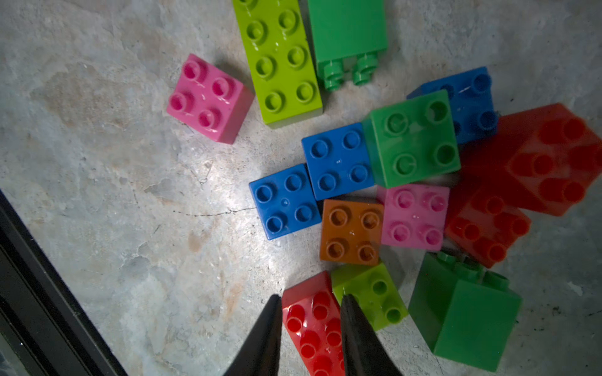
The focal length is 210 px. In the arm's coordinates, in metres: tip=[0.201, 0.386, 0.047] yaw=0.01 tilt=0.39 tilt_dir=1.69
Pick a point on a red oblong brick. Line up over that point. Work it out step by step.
Red oblong brick: at (312, 325)
Going straight down, the gripper lands at: (310, 266)
Error right in the image: about 0.002 m
Error up in the image: about -0.025 m
Image right, in the arm's axes = (cos(yaw), sin(yaw)) = (cos(0.01), sin(0.01)) = (1.000, 0.010)
Image up, in the arm's axes = (-sin(yaw), cos(yaw)) = (-0.010, 1.000)
Move = error right * image right + error up * image up = 0.002 * (1.000, 0.010) + (-0.025) * (-0.010, 1.000) = (0.002, -0.025) m
New position = tip + move = (0.201, 0.386) + (0.002, -0.025) = (0.203, 0.361) m
Length of the move = sqrt(0.002^2 + (-0.025)^2) = 0.025 m
Lined up before the move (within 0.02 m)? 0.025 >= 0.02, so no
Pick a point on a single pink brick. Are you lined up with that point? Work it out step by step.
Single pink brick: at (209, 97)
Going straight down, the gripper lands at: (310, 266)
Error right in the image: about -0.052 m
Error up in the image: about 0.091 m
Image right, in the arm's axes = (cos(yaw), sin(yaw)) = (cos(0.01), sin(0.01)) = (1.000, 0.010)
Image up, in the arm's axes = (-sin(yaw), cos(yaw)) = (-0.010, 1.000)
Move = error right * image right + error up * image up = -0.052 * (1.000, 0.010) + 0.091 * (-0.010, 1.000) = (-0.053, 0.090) m
New position = tip + move = (0.201, 0.386) + (-0.053, 0.090) = (0.148, 0.476) m
Length of the move = sqrt((-0.053)^2 + 0.090^2) = 0.104 m
Lined up (within 0.02 m)? 0.104 >= 0.02, so no
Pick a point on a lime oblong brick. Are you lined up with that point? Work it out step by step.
Lime oblong brick: at (279, 61)
Going straight down, the gripper lands at: (310, 266)
Error right in the image: about -0.016 m
Error up in the image: about 0.105 m
Image right, in the arm's axes = (cos(yaw), sin(yaw)) = (cos(0.01), sin(0.01)) = (1.000, 0.010)
Image up, in the arm's axes = (-sin(yaw), cos(yaw)) = (-0.010, 1.000)
Move = error right * image right + error up * image up = -0.016 * (1.000, 0.010) + 0.105 * (-0.010, 1.000) = (-0.017, 0.105) m
New position = tip + move = (0.201, 0.386) + (-0.017, 0.105) = (0.184, 0.491) m
Length of the move = sqrt((-0.017)^2 + 0.105^2) = 0.106 m
Lined up (within 0.02 m)? 0.106 >= 0.02, so no
